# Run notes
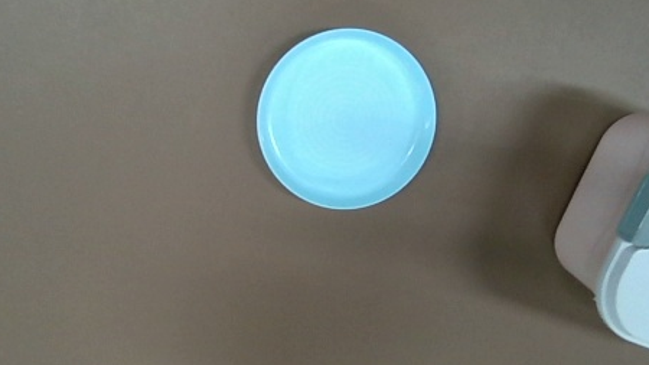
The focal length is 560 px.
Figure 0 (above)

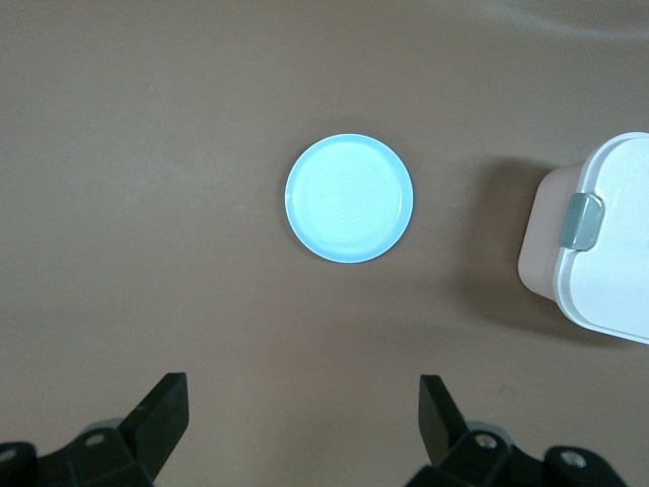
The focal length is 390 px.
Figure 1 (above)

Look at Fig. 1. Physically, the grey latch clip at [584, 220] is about 68 millimetres in length.
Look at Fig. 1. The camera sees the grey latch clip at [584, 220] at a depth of 449 millimetres.
